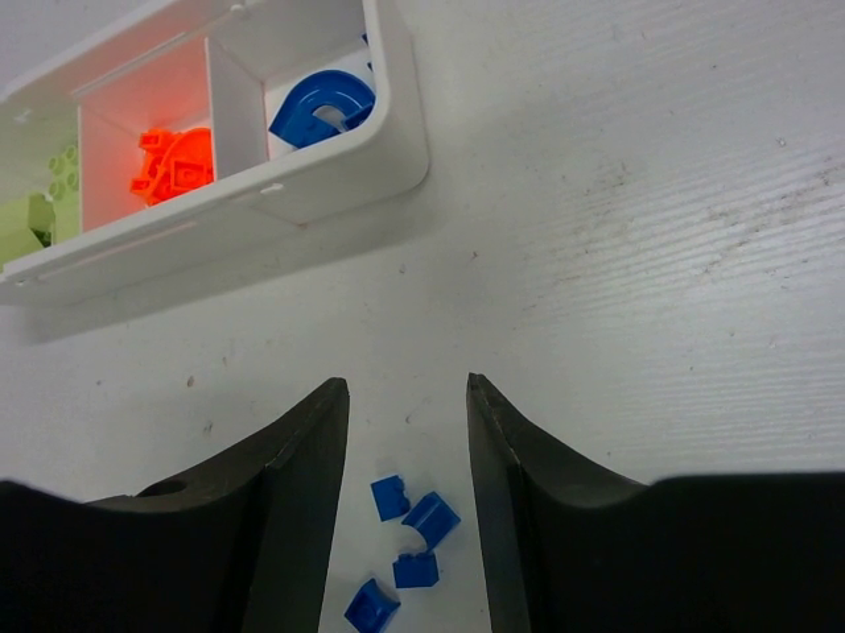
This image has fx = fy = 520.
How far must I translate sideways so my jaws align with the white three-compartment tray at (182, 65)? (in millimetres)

Left 108 millimetres.

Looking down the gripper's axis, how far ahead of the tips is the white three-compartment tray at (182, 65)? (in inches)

~6.6 inches.

